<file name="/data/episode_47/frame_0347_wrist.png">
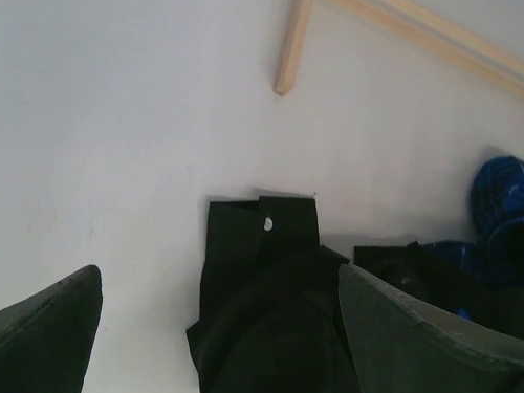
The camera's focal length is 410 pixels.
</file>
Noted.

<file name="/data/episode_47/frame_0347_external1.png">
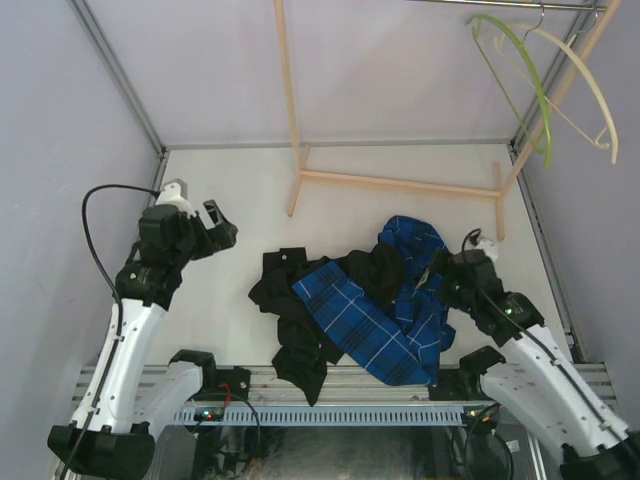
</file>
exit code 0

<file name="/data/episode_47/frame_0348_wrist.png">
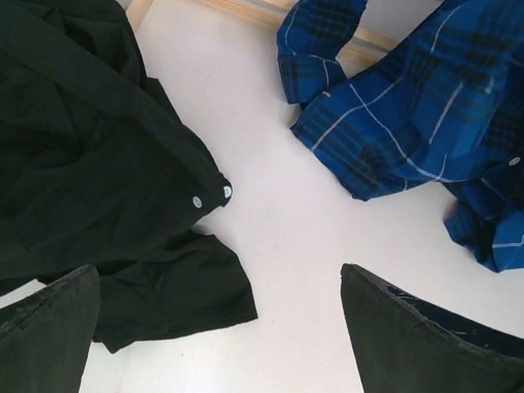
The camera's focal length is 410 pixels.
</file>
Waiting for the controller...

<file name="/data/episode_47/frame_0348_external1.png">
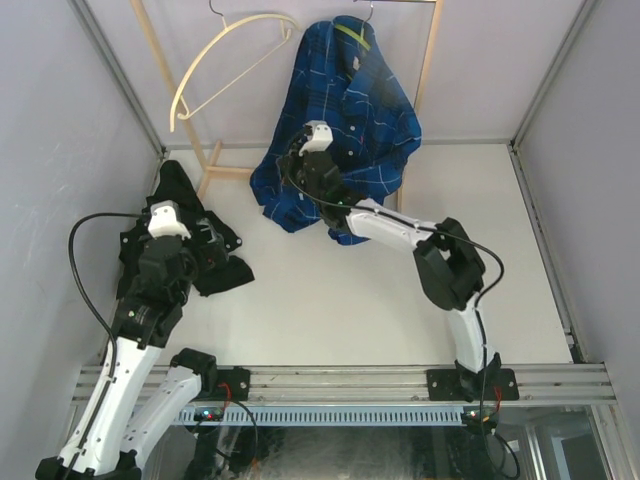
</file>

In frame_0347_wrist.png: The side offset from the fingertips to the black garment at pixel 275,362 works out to 3.8 centimetres right.
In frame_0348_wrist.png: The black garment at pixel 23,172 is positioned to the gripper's left.
